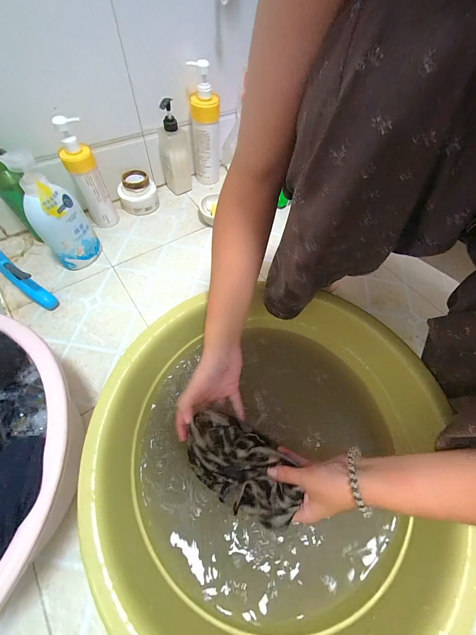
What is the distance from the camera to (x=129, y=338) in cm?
52.8

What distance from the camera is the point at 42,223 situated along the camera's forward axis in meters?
0.501

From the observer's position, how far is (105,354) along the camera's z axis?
0.511 metres

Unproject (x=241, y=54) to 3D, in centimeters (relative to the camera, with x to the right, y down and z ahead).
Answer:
(1.0, -73.1, 70.0)

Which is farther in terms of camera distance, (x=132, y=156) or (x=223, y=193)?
(x=132, y=156)

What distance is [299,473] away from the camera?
30.7 cm

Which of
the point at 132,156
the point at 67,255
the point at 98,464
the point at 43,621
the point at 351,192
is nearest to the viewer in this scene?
the point at 351,192

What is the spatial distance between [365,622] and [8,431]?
1.482ft

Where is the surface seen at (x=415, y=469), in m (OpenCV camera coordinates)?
(0.184, 0.158, 0.262)

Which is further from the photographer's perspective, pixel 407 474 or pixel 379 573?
pixel 379 573

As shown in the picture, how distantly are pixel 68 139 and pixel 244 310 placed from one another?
0.536m

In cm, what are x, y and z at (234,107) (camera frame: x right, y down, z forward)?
(-1.2, -66.3, 79.7)

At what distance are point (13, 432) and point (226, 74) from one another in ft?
3.083

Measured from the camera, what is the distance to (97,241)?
0.625 metres

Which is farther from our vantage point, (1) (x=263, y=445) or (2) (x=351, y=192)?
(1) (x=263, y=445)

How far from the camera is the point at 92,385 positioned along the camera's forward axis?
0.488m

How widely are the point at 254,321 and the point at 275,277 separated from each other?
0.407 ft

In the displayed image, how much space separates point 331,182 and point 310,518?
35.7 centimetres

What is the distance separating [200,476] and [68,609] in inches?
9.83

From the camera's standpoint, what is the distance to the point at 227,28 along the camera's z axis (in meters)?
0.623

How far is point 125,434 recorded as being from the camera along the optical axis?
1.107 feet

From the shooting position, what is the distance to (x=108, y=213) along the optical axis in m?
0.680

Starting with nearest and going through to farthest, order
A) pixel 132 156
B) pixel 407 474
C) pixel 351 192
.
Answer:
pixel 351 192
pixel 407 474
pixel 132 156
